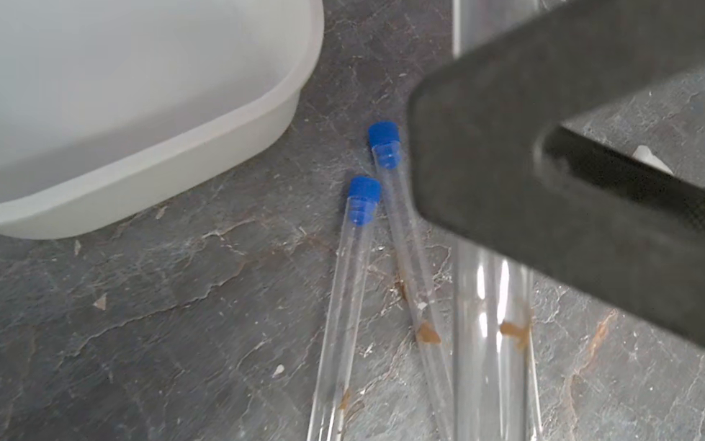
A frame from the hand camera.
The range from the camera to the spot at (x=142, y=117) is 25.6 cm.
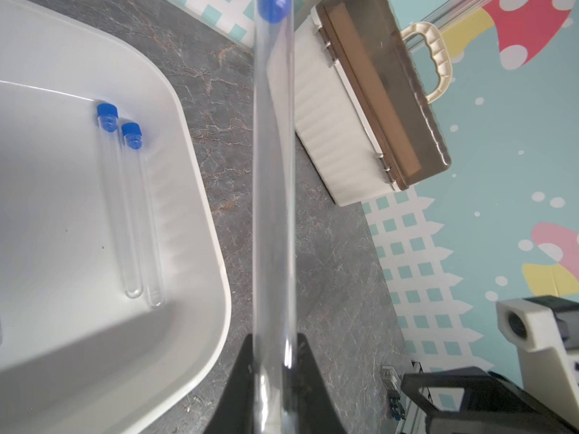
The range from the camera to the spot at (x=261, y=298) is 7.0 cm.
